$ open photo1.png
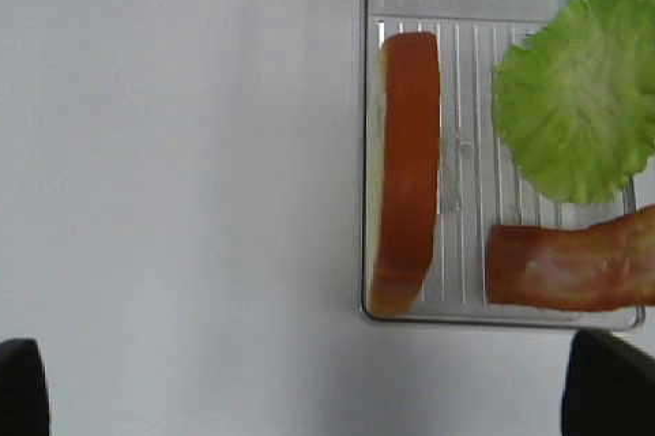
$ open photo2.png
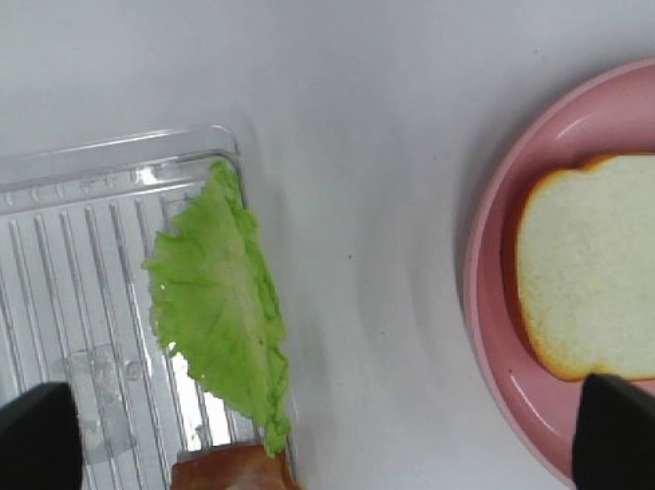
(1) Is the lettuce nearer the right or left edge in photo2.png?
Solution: Left
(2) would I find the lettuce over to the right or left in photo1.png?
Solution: Right
